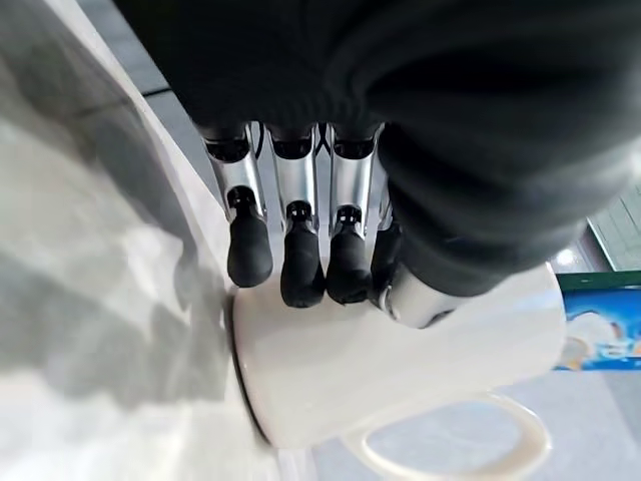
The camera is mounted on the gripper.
the surface at <465, 363> distance to camera - 0.147 m
the surface at <116, 342> depth (from camera) - 0.072 m
camera-to-surface at <244, 158> distance - 0.118 m
depth reading for the surface at <343, 254> - 0.125 m
depth to the surface at <378, 283> - 0.116 m
